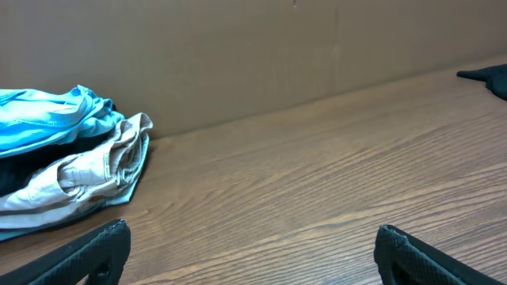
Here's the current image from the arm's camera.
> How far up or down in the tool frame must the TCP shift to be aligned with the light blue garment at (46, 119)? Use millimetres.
Down by 43 mm
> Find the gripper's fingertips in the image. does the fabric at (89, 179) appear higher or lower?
Higher
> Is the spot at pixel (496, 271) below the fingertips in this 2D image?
Yes
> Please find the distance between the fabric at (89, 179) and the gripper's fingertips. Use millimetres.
Approximately 333 mm
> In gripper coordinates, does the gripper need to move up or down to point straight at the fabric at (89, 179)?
Down
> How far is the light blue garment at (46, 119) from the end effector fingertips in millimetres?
Approximately 355 mm
